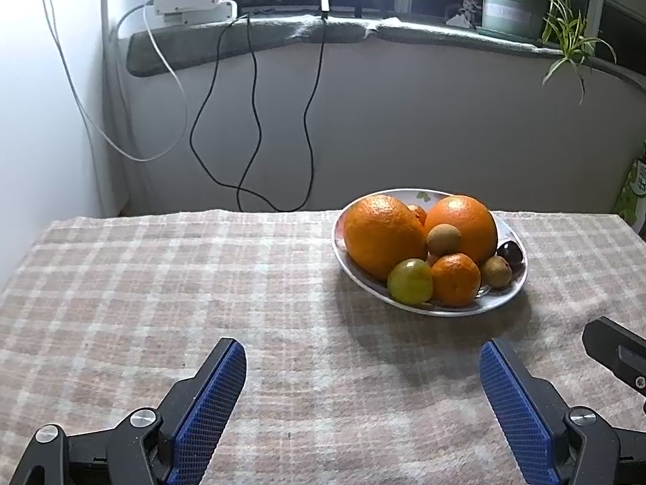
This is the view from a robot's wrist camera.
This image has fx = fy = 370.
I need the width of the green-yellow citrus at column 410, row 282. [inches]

1.3 in.

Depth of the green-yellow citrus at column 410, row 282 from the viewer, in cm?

25.4 cm.

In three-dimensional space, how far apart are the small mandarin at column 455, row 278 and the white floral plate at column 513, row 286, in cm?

6.3 cm.

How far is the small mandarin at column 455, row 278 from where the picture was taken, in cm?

26.1 cm.

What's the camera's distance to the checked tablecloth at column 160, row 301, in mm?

282 mm.

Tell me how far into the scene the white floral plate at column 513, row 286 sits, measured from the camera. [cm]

28.5 cm.

